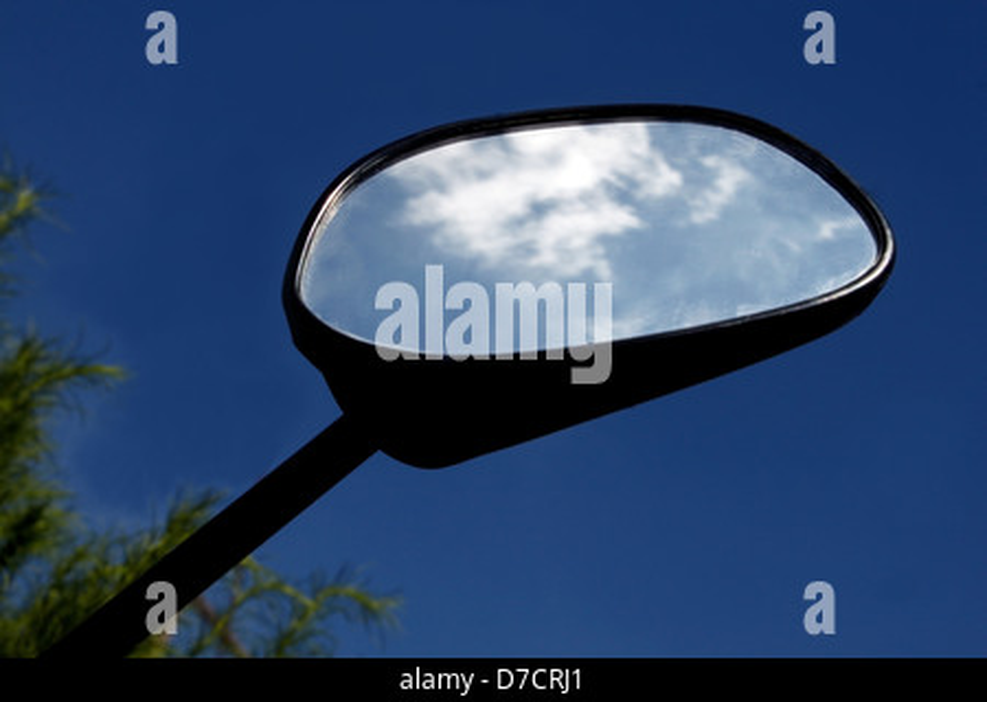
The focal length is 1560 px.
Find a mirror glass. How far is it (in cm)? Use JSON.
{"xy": [577, 240], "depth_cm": 42.7}
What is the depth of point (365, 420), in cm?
28.8
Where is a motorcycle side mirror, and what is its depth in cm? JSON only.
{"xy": [534, 297], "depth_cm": 37.6}
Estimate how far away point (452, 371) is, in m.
0.28
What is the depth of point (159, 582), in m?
0.28
